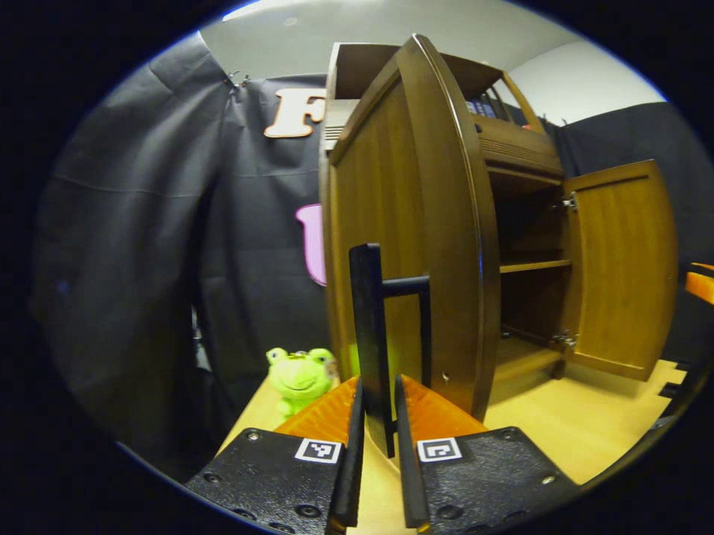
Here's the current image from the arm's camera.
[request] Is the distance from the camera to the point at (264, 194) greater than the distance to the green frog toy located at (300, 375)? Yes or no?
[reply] Yes.
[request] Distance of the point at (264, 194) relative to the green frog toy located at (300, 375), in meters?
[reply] Approximately 0.612 meters.
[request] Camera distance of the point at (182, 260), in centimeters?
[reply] Approximately 44.6 centimeters.
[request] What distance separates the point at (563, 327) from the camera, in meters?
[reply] Approximately 0.427 meters.
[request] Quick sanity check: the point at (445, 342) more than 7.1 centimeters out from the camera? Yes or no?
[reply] Yes.
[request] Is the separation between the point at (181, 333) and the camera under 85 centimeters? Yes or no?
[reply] Yes.
